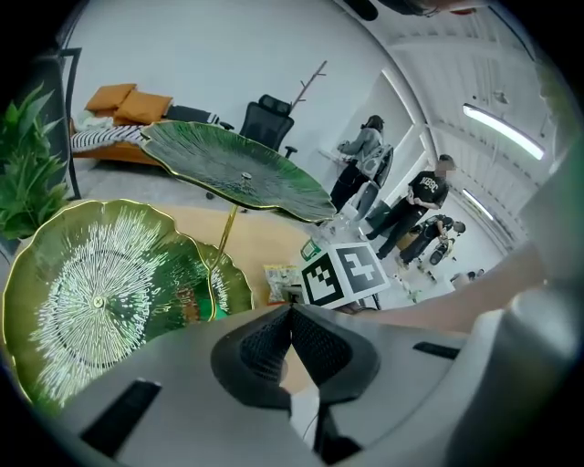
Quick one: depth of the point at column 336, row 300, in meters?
0.127 meters, roughly.
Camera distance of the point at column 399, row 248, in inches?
The depth is 130.2 inches.
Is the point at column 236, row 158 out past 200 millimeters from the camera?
no
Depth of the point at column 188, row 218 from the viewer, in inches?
Close to 13.3 inches.
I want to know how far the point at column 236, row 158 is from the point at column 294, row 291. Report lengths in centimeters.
Around 23.3 centimeters.
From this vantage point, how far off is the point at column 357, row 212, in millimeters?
Close to 279 millimeters.
